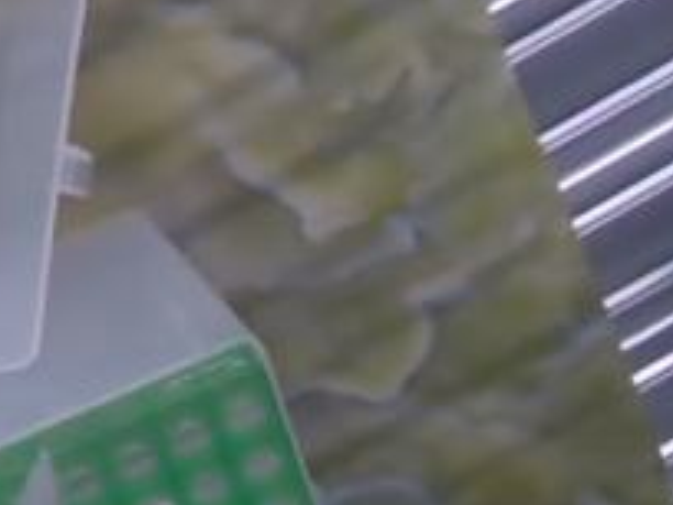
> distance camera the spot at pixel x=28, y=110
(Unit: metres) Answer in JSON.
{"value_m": 0.425}
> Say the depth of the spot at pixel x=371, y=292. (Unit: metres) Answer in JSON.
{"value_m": 0.576}
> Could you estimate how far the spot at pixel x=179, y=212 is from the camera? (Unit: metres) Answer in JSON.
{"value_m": 0.534}
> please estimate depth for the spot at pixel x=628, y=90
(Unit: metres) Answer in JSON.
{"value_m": 0.588}
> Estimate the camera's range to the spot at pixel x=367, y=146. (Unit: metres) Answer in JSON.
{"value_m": 0.553}
